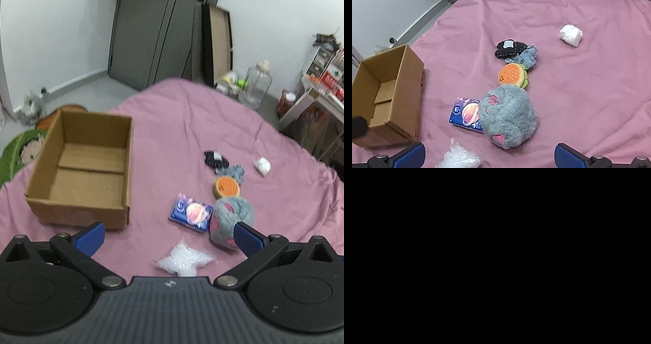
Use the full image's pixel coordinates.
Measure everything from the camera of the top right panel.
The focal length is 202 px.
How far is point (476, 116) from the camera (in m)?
0.335
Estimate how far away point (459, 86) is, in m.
0.415
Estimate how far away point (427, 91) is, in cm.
44.2
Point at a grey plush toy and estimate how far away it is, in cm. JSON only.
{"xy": [509, 116], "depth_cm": 26.4}
